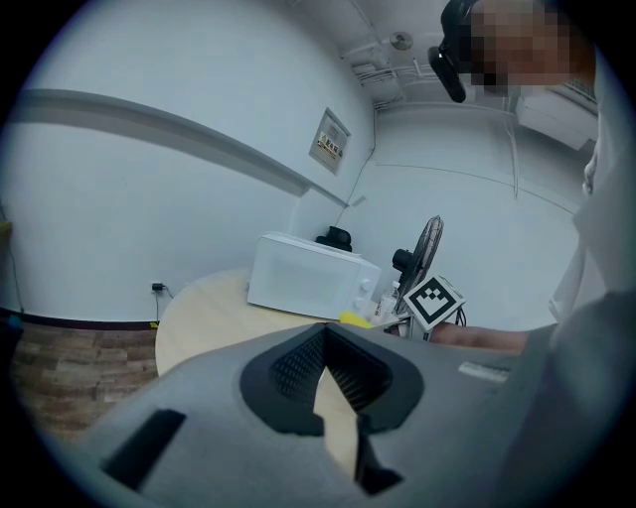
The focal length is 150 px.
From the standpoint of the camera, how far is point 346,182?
167.9cm

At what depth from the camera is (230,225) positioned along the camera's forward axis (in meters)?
1.061

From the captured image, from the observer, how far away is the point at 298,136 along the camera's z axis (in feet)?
3.437

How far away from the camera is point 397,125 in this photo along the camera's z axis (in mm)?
1550

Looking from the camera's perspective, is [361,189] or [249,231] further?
[361,189]

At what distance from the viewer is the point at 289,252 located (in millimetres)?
486

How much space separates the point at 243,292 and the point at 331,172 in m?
1.412

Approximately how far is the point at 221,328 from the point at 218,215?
927 millimetres

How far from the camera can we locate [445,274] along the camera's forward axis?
1229 mm

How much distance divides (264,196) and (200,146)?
0.630 m

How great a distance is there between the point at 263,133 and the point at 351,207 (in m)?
1.329

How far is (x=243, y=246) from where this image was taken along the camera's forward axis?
120.3cm

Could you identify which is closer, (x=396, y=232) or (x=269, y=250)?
(x=269, y=250)

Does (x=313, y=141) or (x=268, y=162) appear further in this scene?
(x=313, y=141)

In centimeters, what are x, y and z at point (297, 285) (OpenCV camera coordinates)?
(-8.1, 11.6, 51.4)

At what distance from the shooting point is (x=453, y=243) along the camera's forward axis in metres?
1.200

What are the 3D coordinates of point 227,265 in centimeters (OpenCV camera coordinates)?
(-78.4, 11.0, 113.3)

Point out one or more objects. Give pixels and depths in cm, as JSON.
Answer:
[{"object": "corn cob", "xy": [356, 318], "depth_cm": 30.9}]
